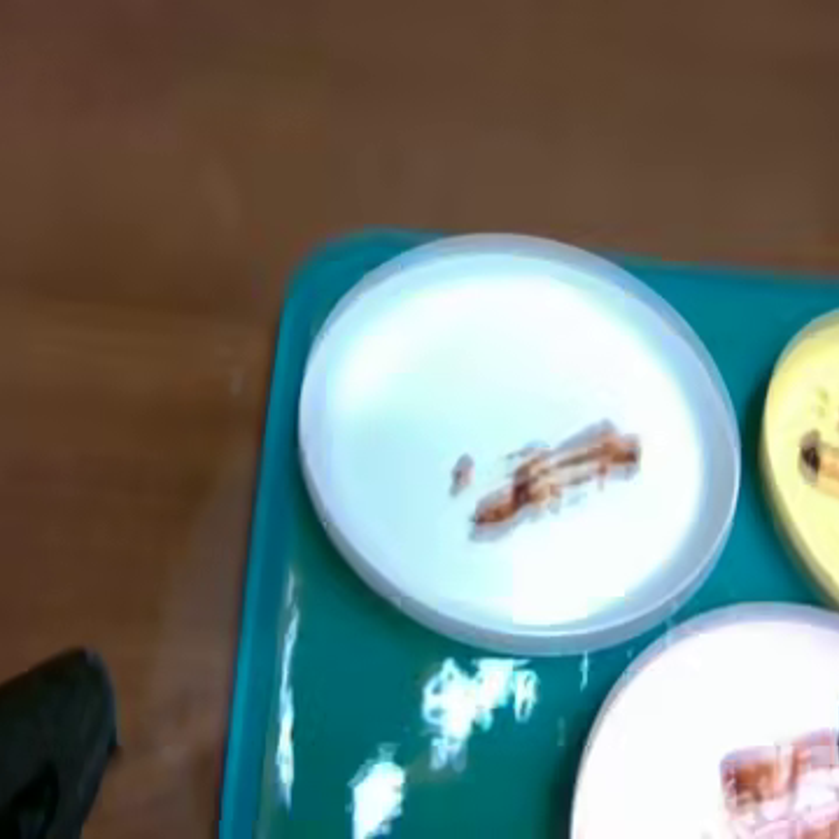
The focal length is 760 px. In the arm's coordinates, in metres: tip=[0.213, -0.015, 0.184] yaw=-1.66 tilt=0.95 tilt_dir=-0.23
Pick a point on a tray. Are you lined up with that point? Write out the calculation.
Tray: pixel (395, 723)
Going straight down, the gripper lands at: (367, 768)
Offset right in the image ≈ 0.009 m
Offset up in the image ≈ 0.015 m
Image right, in the arm's axes = (cos(yaw), sin(yaw)) = (cos(-1.66), sin(-1.66)) = (-0.089, -0.996)
Image up, in the arm's axes = (-sin(yaw), cos(yaw)) = (0.996, -0.089)
Move = offset right × image right + offset up × image up = 0.009 × (-0.089, -0.996) + 0.015 × (0.996, -0.089) = (0.014, -0.010) m
Goal = tip + move = (0.213, -0.015) + (0.014, -0.010) = (0.227, -0.025) m
Length of the move = √(0.014² + (-0.010)²) = 0.017 m
Lined up (within 0.02 m)? 0.017 < 0.02, so yes
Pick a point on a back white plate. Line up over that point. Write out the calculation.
Back white plate: pixel (518, 432)
Going straight down, the gripper lands at: (367, 768)
Offset right in the image ≈ 0.055 m
Offset up in the image ≈ 0.134 m
Image right, in the arm's axes = (cos(yaw), sin(yaw)) = (cos(-1.66), sin(-1.66)) = (-0.089, -0.996)
Image up, in the arm's axes = (-sin(yaw), cos(yaw)) = (0.996, -0.089)
Move = offset right × image right + offset up × image up = 0.055 × (-0.089, -0.996) + 0.134 × (0.996, -0.089) = (0.129, -0.067) m
Goal = tip + move = (0.213, -0.015) + (0.129, -0.067) = (0.342, -0.082) m
Length of the move = √(0.129² + (-0.067)²) = 0.145 m
Lined up to begin with (within 0.02 m)? 0.145 ≥ 0.02, so no
